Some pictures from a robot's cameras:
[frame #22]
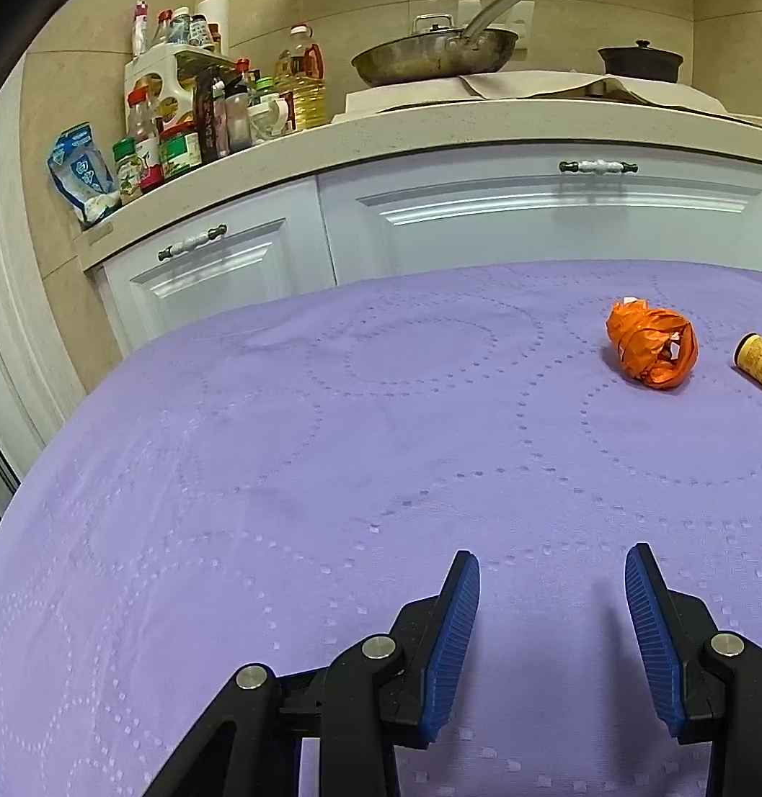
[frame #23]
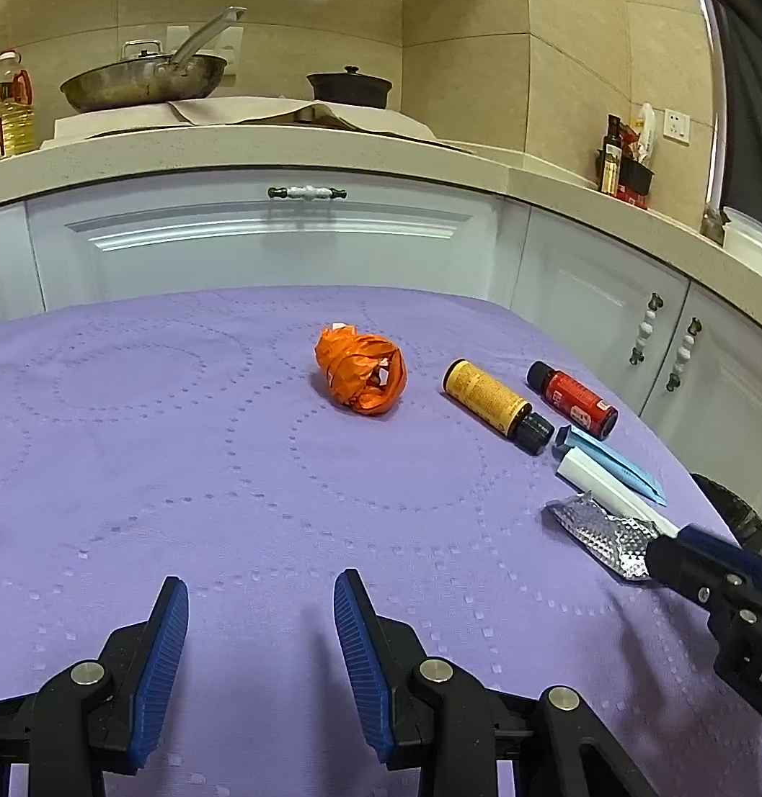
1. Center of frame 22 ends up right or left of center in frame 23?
left
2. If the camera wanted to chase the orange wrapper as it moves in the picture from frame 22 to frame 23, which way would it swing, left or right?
left
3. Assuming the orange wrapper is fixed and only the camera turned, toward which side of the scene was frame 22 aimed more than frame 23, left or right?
left
